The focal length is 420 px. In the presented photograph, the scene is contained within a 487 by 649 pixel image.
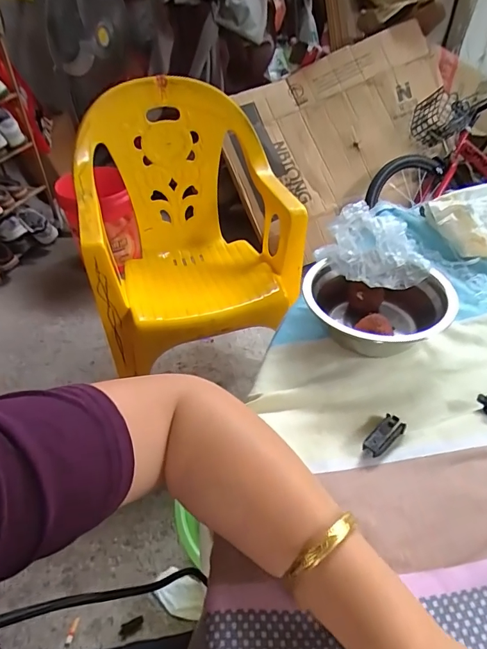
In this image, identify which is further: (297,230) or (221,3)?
(221,3)

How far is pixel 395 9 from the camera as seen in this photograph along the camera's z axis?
198.7 cm

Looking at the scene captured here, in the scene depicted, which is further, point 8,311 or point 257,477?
point 8,311

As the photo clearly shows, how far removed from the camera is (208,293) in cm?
129.7

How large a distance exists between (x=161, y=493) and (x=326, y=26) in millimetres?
2566

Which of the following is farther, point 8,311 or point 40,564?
point 8,311

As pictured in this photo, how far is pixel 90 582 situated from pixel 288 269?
3.036 feet

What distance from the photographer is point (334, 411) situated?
0.35 meters

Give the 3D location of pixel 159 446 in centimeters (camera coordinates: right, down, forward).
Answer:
(-5.4, 7.8, 26.6)

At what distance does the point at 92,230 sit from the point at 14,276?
1243mm

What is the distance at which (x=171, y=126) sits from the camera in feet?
4.14

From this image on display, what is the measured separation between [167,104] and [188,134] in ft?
0.43

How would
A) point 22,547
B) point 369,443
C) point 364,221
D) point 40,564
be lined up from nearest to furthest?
point 22,547, point 369,443, point 364,221, point 40,564

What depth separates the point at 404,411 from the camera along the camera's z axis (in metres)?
0.35

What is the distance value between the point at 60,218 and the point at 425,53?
2.06 metres

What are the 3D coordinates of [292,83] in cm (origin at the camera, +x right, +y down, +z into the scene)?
(24.9, -122.6, 211.3)

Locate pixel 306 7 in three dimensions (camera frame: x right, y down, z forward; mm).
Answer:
(333, -1677, 2196)

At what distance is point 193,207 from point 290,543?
126.4 cm

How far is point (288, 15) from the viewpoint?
222.9cm

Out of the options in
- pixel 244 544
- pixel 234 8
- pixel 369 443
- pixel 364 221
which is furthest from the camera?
pixel 234 8

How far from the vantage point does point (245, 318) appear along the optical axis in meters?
1.10

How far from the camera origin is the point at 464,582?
252mm

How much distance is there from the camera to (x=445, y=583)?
252 millimetres
